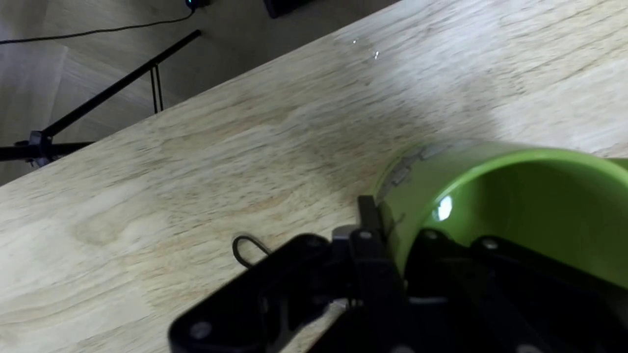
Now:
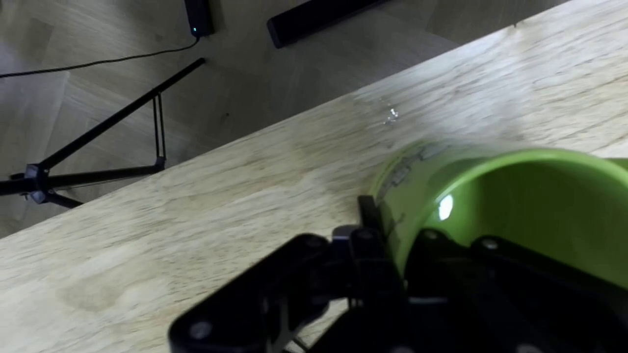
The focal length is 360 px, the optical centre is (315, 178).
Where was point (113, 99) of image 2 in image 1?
[111, 74]
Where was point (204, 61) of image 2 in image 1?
[200, 32]
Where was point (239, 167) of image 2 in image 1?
[229, 107]
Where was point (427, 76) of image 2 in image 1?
[402, 15]
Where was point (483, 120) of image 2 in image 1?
[454, 56]
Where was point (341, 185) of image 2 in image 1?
[322, 121]
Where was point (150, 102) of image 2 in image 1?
[147, 73]
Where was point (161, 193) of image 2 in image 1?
[157, 134]
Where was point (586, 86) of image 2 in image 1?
[549, 20]
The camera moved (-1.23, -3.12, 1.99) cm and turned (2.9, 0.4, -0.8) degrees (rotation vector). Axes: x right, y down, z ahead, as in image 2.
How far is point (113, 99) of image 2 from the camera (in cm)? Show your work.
Match in image 1: (111, 74)
Lens distortion: small
Corrected for the turn = (111, 74) rotated by (-2.9, -0.4, 0.8) degrees = (112, 90)
Parallax in y = 90 − 99 = -9 px, too small to triangulate
Depth ≈ 96.3 cm
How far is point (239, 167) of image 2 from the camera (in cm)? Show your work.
Match in image 1: (229, 107)
Lens distortion: small
Corrected for the turn = (229, 107) rotated by (-2.9, -0.4, 0.8) degrees = (228, 124)
Parallax in y = 124 − 167 = -43 px
Pixels from centre = 124 − 178 = -54 px
Depth = (focal length × move down − pixels from centre × move ahead) ÷ parallax = (360 × (-3.12) − (-54) × 1.99) ÷ (-43) = (-1123.2 − (-107.46)) ÷ (-43) = -1015.74 ÷ (-43) = 23.6 cm
